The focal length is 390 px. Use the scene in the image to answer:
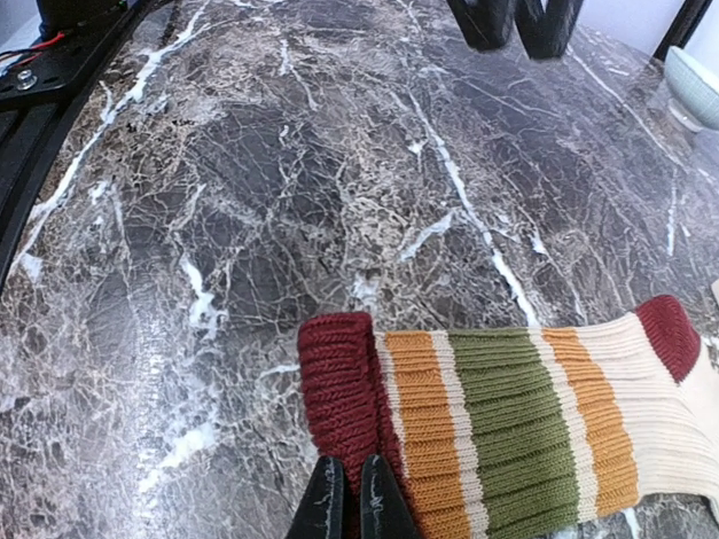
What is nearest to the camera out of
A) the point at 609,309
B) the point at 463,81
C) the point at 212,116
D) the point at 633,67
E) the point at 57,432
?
the point at 57,432

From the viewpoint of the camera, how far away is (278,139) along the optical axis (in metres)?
0.165

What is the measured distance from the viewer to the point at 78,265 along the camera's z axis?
0.117m

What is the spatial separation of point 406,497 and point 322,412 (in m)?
0.033

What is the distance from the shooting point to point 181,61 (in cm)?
19.2

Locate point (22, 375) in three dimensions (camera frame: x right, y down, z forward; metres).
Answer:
(-0.111, 0.035, 0.093)

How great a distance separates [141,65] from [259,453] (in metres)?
0.217

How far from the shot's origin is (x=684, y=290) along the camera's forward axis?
164mm

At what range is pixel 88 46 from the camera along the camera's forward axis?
0.180 metres

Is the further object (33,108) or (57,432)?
(33,108)

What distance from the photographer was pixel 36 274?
111mm

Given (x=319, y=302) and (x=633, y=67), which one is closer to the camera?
(x=319, y=302)

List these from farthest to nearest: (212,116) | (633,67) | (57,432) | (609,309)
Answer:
(633,67) > (212,116) > (609,309) > (57,432)

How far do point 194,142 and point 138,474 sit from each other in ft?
0.438

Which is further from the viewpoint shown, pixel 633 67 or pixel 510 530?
pixel 633 67

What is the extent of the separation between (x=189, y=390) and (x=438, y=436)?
73 mm

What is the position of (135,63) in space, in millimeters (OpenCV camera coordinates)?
(-134, -124, 187)

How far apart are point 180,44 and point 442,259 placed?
0.684 feet

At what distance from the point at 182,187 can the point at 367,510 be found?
0.431 feet

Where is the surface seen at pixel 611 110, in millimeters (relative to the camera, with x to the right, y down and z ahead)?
(206, -129, 257)

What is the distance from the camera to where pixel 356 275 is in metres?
0.135

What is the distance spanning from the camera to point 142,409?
98 mm

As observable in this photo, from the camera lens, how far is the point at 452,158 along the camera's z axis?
0.582 ft
